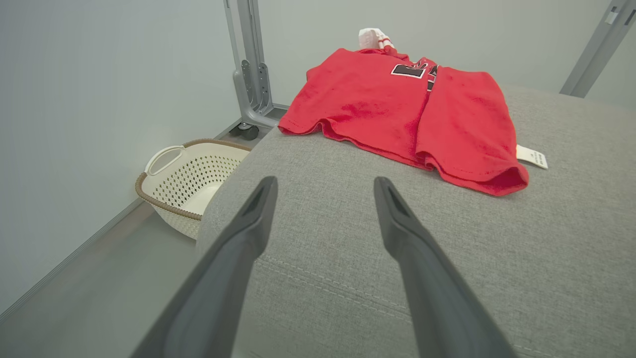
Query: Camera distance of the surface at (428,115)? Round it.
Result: 29 cm.
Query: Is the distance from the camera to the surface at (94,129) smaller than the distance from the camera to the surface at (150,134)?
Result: Yes.
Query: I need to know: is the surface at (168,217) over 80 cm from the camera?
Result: No.
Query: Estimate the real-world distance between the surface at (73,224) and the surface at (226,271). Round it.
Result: 63 cm.
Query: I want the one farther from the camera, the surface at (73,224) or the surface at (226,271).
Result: The surface at (73,224).
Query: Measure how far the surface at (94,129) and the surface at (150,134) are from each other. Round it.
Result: 12 cm.
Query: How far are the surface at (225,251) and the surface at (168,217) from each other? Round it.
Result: 55 cm.
